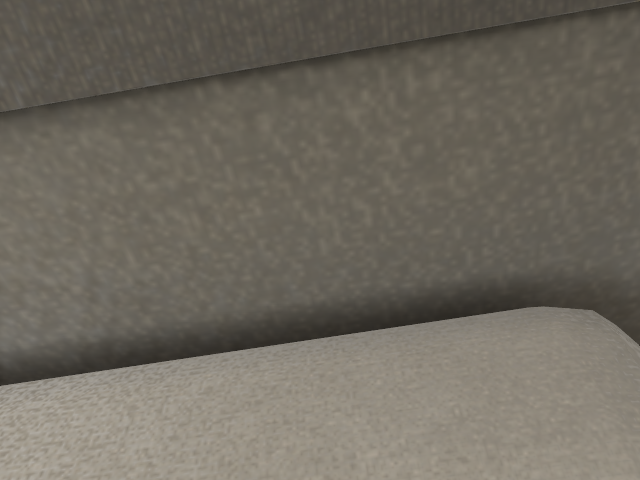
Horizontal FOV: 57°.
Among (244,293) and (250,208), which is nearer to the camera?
(250,208)

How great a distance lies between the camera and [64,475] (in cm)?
38.7

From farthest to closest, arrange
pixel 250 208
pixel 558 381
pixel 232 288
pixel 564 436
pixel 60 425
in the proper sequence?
pixel 232 288
pixel 250 208
pixel 60 425
pixel 558 381
pixel 564 436

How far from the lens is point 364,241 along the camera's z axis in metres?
0.507

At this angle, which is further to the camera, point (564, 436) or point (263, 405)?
point (263, 405)

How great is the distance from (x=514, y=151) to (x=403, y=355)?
0.183m

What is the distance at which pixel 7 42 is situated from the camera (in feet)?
1.220

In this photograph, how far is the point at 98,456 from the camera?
1.294 feet

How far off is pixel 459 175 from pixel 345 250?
0.116 m

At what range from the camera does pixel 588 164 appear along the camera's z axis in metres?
0.472

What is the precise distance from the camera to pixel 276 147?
448mm

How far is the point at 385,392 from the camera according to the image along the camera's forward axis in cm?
39.9

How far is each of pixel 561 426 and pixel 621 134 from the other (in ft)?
0.774

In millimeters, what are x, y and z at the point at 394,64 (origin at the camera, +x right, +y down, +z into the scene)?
(53, -124, 414)

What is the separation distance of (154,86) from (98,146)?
0.221ft

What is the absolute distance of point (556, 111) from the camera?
44.2cm

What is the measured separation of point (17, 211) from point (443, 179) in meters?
0.343

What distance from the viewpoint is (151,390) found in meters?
0.435

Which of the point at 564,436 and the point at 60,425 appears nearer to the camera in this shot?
the point at 564,436

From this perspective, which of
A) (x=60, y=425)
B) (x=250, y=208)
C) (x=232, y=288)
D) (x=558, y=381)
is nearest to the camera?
(x=558, y=381)

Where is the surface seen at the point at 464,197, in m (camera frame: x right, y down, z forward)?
(0.119, -0.035, 0.485)

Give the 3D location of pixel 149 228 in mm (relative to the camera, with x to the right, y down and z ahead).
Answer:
(-142, -10, 487)

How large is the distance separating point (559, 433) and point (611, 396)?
1.82 inches
